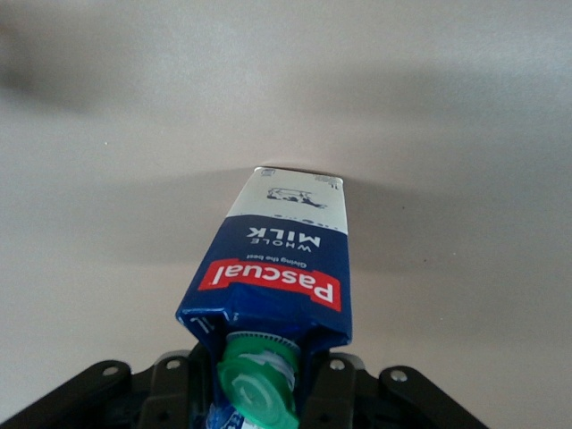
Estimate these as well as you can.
Operator: Compared with the carton seen at x=279, y=259, is pixel x=374, y=408 farther from the camera? (Y/N)
Robot: N
Operator: From the viewpoint of this shot, is pixel x=363, y=301 under 30 inches away? (Y/N)
Robot: Y
Operator: Find the depth of pixel x=515, y=120.
Robot: 10.7 inches
Operator: I'd like the distance from the camera to pixel x=232, y=382.
Robot: 4.5 inches
Operator: Which sits closer to the camera, pixel x=181, y=399 or pixel x=484, y=242, in this frame?
Robot: pixel x=181, y=399
Operator: How far is pixel x=516, y=357 from me, looking through this camera?
Robot: 14.0 inches
